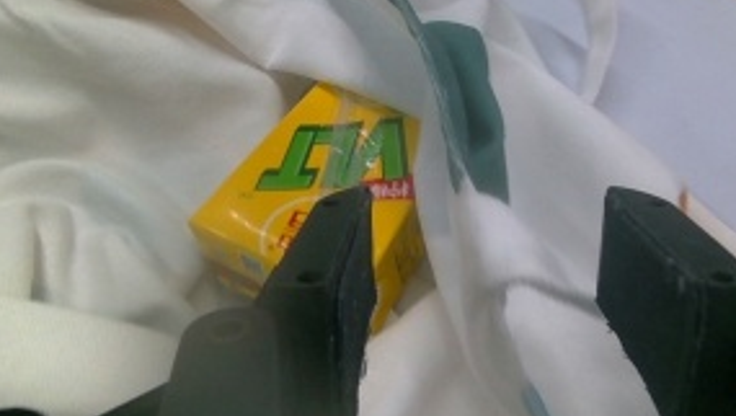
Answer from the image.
From the lens, the spot at (564, 363) is about 160 millimeters away.
distance from the carton @ (318, 179) to the spot at (564, 363) is roughly 101 millimeters
The actual distance between the spot at (117, 166) and the spot at (104, 58) is close to 44 millimeters.
